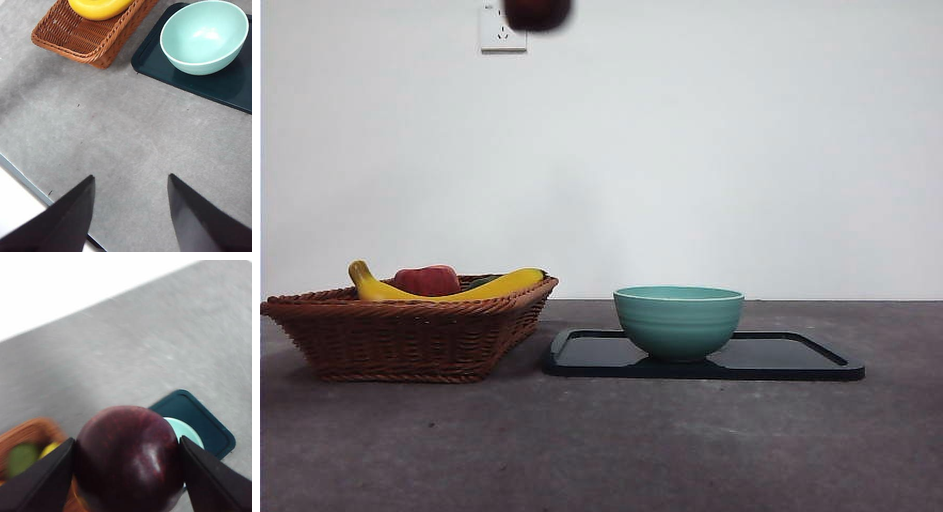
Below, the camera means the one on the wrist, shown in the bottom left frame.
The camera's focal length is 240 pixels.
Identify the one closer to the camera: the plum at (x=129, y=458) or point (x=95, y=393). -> The plum at (x=129, y=458).
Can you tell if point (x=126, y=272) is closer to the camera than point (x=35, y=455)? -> No.
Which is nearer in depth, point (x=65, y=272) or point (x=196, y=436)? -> Point (x=196, y=436).
